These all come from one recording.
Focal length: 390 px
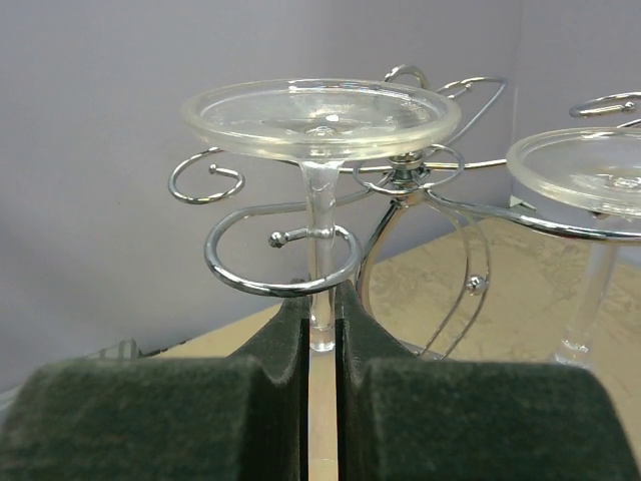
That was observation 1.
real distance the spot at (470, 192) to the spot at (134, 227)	23 inches
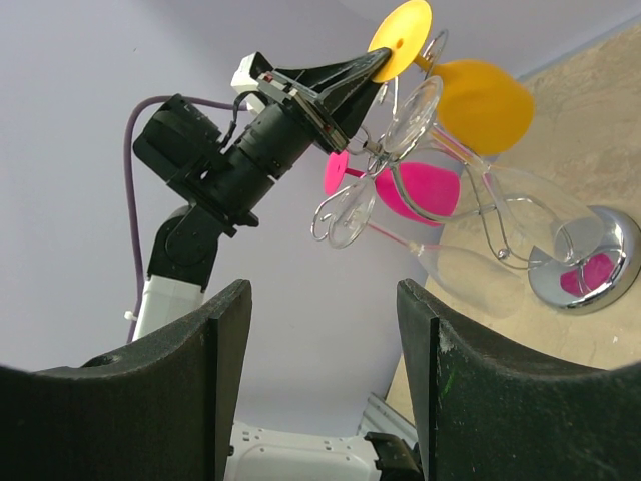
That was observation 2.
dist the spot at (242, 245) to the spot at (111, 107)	13 inches
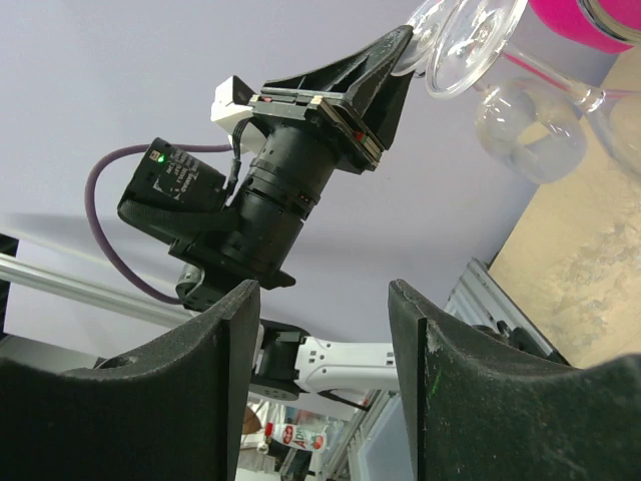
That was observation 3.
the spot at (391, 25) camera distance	23 inches
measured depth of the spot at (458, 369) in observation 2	3 inches
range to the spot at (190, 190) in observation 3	10 inches
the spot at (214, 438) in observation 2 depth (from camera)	4 inches
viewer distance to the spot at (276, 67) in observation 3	24 inches
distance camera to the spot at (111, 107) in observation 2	28 inches
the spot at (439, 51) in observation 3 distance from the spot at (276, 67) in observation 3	18 inches
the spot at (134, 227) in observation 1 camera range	22 inches
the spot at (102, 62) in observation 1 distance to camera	18 inches
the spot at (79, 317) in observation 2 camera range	27 inches
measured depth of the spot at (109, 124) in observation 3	26 inches
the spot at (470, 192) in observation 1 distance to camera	29 inches
